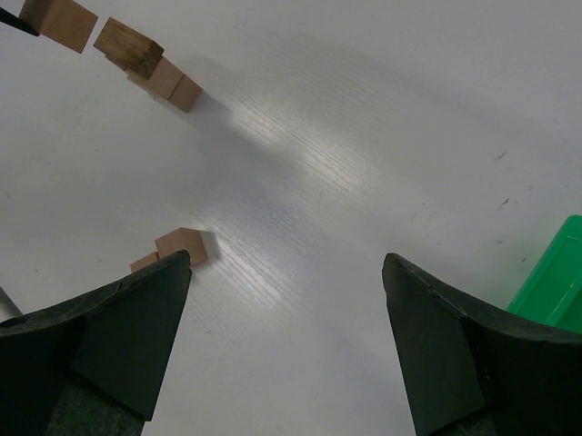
Prompt: From where this photo was taken, how far away is pixel column 183, row 94? [mm]
Response: Depth: 341 millimetres.

Prompt: how far between the held block seen at column 59, row 20 and pixel column 183, row 94
[mm]
Response: Straight line: 116 millimetres.

Prompt: Taking depth into account, what's the distance between pixel column 164, row 156 and pixel column 499, row 391? [mm]
Response: 357 millimetres

Prompt: How much distance separates the camera from the held block seen at column 59, row 20? [mm]
Response: Depth: 237 millimetres.

Prompt: Pixel column 290, row 139 — depth? [mm]
Response: I'd estimate 323 millimetres.

